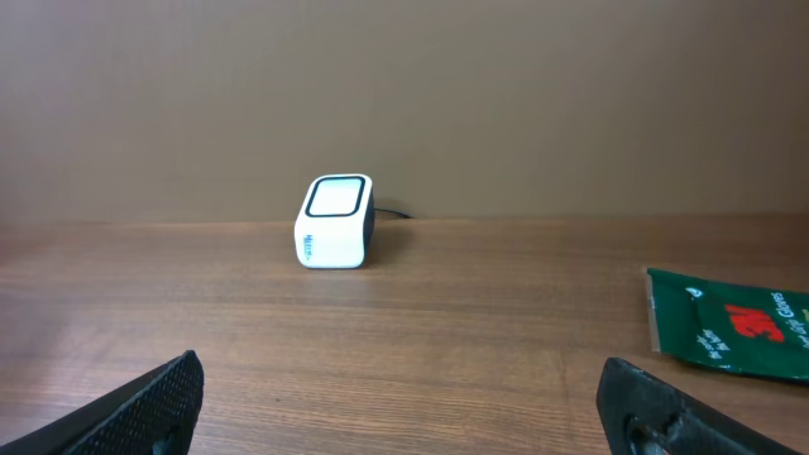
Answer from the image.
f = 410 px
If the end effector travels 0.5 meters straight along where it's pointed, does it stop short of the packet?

nope

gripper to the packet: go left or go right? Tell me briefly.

I'd say right.

